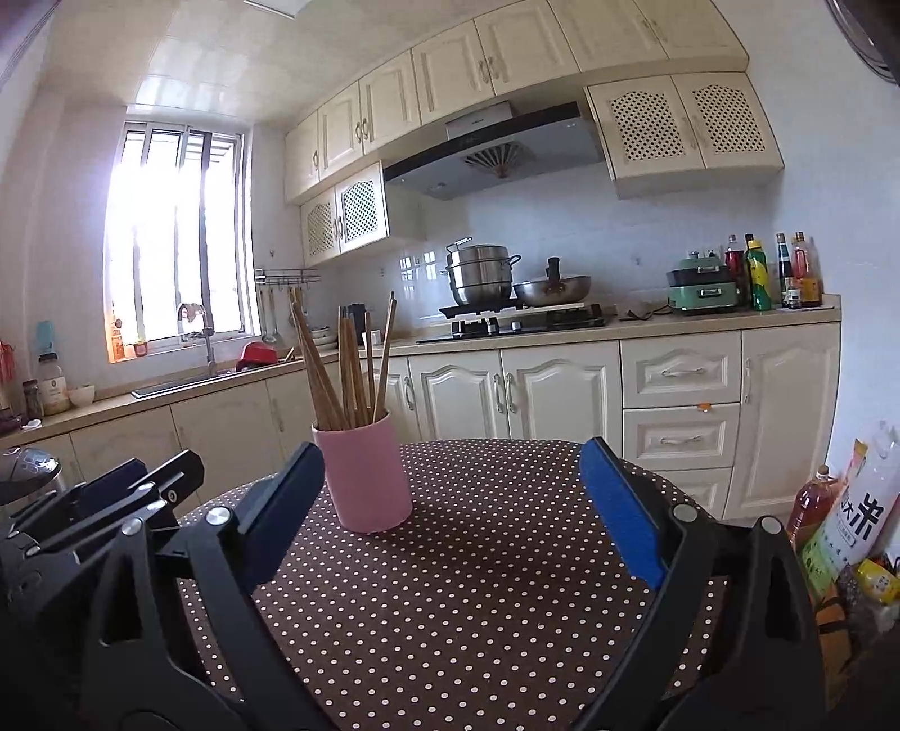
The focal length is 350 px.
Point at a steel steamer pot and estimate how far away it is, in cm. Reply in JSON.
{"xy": [481, 273], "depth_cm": 142.4}
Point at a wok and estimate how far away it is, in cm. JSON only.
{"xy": [554, 287], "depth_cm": 121.0}
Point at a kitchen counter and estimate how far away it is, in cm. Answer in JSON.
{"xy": [703, 324], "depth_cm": 82.5}
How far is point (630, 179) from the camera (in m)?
1.096
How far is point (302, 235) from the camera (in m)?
2.073
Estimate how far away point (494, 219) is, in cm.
171.2
